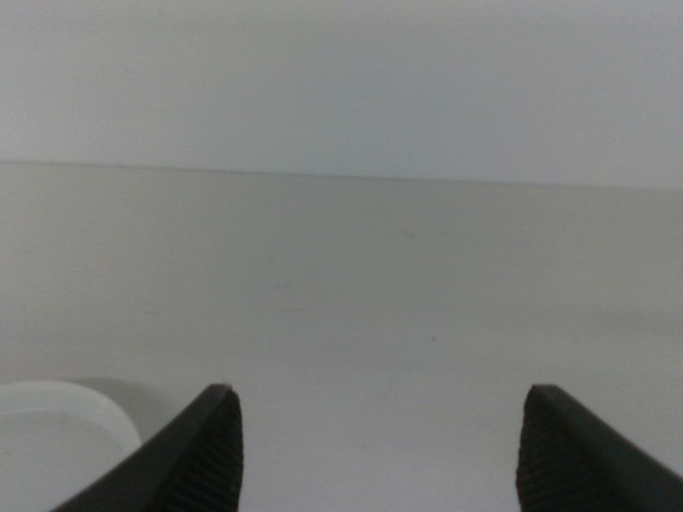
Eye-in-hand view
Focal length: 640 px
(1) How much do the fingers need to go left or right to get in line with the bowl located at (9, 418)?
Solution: 9.4 in left
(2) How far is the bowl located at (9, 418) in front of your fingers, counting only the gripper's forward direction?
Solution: about 10.7 in
